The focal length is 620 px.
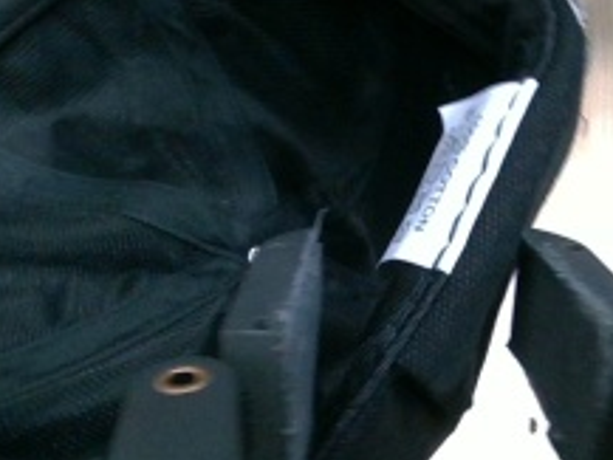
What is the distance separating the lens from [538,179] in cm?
9.5

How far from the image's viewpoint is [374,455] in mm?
80

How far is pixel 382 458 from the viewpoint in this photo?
81 mm

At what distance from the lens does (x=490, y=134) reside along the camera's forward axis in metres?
0.10

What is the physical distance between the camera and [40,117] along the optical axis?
0.662 feet

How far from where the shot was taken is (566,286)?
81mm

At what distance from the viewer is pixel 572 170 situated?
217mm

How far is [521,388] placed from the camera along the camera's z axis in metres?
0.18
